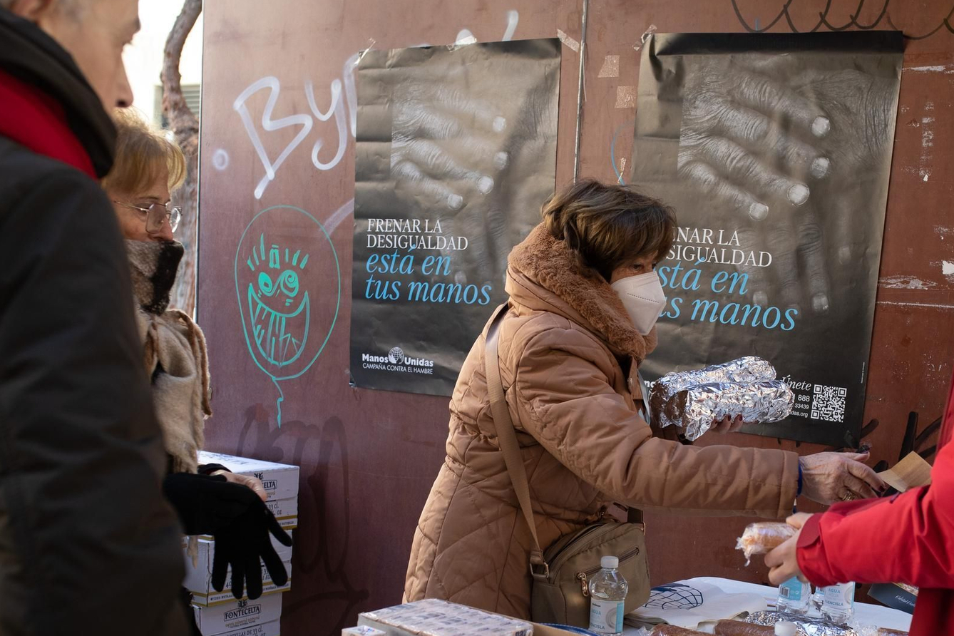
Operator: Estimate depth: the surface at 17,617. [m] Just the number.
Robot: 1.48
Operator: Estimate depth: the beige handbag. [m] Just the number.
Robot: 2.82
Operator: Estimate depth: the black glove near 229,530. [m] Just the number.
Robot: 2.48
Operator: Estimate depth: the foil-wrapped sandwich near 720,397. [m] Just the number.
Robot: 2.92
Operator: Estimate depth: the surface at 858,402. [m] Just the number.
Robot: 3.75
